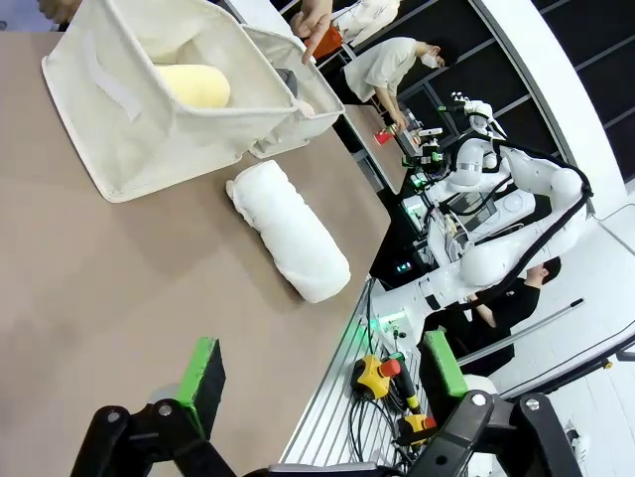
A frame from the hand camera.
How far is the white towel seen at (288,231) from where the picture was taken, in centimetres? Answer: 47.4 centimetres.
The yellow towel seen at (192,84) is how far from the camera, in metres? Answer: 0.412 metres.
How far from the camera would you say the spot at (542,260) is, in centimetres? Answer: 80.7 centimetres.
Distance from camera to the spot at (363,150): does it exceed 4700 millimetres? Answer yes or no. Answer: No.
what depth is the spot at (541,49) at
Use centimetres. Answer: 310.1 centimetres.
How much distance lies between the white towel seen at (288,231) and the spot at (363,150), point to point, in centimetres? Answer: 159.9 centimetres.
